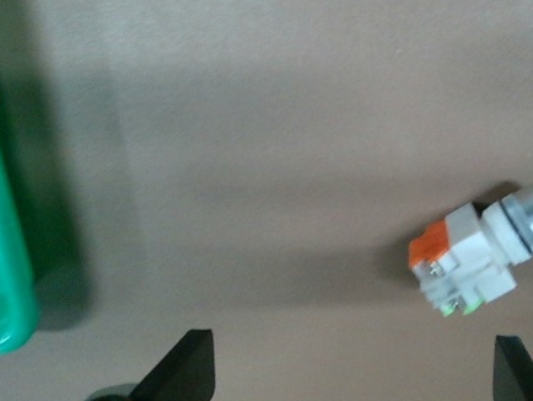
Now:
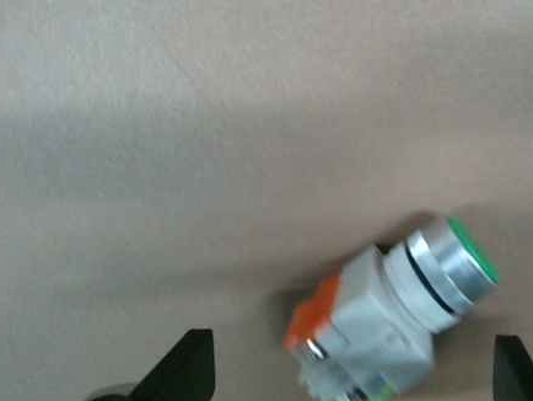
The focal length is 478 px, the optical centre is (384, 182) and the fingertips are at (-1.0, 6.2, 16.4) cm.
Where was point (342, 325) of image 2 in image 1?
[458, 253]
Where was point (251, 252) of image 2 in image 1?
[377, 200]
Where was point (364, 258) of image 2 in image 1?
[464, 211]
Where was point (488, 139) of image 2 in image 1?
out of view
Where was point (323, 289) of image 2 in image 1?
[430, 231]
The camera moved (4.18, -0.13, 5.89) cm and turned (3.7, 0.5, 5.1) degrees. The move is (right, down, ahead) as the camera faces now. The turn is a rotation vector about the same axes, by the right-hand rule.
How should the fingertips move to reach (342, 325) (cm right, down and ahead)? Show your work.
Same point in image 1: (458, 253)
Lens distortion: small
With the camera's turn undone = (458, 253) rotated by (-3.7, -0.5, -5.1) degrees = (462, 278)
Parallax in x = 462 - 342 = 120 px
Pixels from centre = 462 - 384 = 78 px
Depth = (focal length · move right - pixels from centre · move ahead) / parallax = (478 · 4.18 - 78 · 5.89) / 120 = (1998.04 - 459.42) / 120 = 1538.62 / 120 = 12.8 cm
Right of the camera = (x - centre x) · depth / focal length = (342 - 384) · 12.8 / 478 = -1.1 cm
Down from the camera = (y - centre y) · depth / focal length = (325 - 182) · 12.8 / 478 = 3.8 cm
From the fingertips = (right, down, depth) - fingertips = (-1.1, 3.8, 12.8) - (-1.0, 6.2, 16.4) = (-0.1, -2.4, -3.6) cm
Is that point where the fingertips would close? no
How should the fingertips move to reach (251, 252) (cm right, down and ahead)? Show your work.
Same point in image 1: (377, 200)
Lens distortion: small
With the camera's turn undone = (377, 200) rotated by (-3.7, -0.5, -5.1) degrees = (376, 232)
Parallax in x = 376 - 251 = 125 px
Pixels from centre = 376 - 384 = -8 px
Depth = (focal length · move right - pixels from centre · move ahead) / parallax = (478 · 4.18 - (-8) · 5.89) / 125 = (1998.04 - (-47.12)) / 125 = 2045.16 / 125 = 16.4 cm
Right of the camera = (x - centre x) · depth / focal length = (251 - 384) · 16.4 / 478 = -4.6 cm
Down from the camera = (y - centre y) · depth / focal length = (252 - 182) · 16.4 / 478 = 2.4 cm
From the fingertips = (right, down, depth) - fingertips = (-4.6, 2.4, 16.4) - (-1.0, 6.2, 16.4) = (-3.6, -3.8, 0.0) cm
Is that point where the fingertips would close? no
